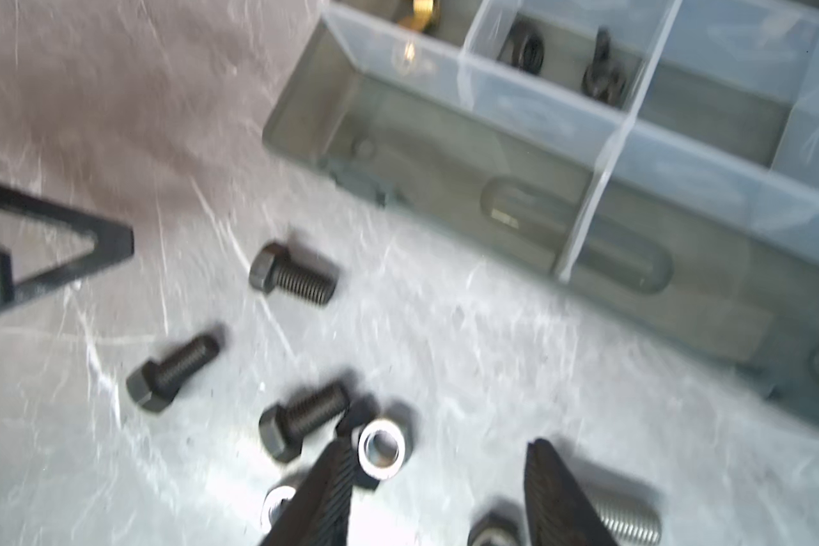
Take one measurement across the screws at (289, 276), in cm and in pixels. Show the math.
Physical span: about 4.2 cm
Opposite edges: (254, 259), (330, 297)
Span in the image = sqrt((330 - 254)^2 + (297 - 259)^2) = 85 px
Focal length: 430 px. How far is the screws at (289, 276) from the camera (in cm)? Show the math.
Depth = focal length * physical span / span in the image = 430 * 4.2 / 85 = 21.2 cm
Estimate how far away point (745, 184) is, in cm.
15.9
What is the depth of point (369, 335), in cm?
22.6
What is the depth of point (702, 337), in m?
0.199
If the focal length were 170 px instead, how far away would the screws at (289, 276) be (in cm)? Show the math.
Depth = focal length * physical span / span in the image = 170 * 4.2 / 85 = 8.4 cm
